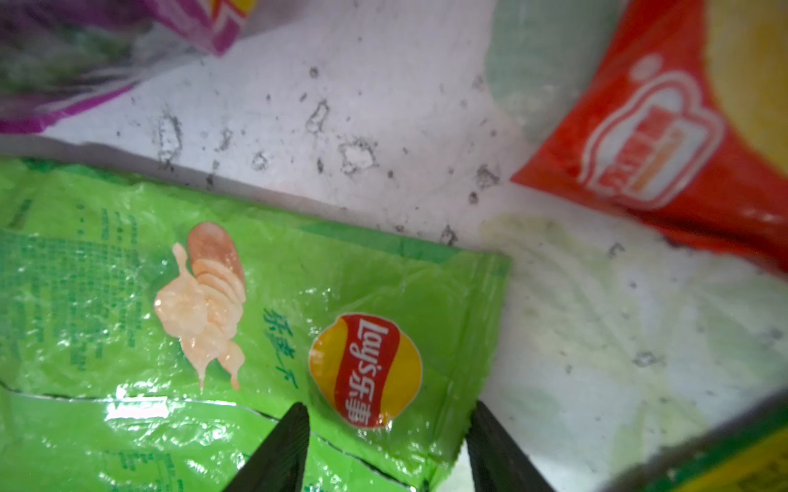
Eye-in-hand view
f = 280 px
How far forward until the jaws are level with the bright green packet at (91, 226)? Use centimeters. Number only.
2.9
lateral offset of the bright green packet at (91, 226) from the gripper fingers? Use centimeters.
9.9 to the left
Quick one: in the hand's frame, is the bright green packet at (91, 226) up or down from the tool line, and how far? Use centimeters.
5.5 up
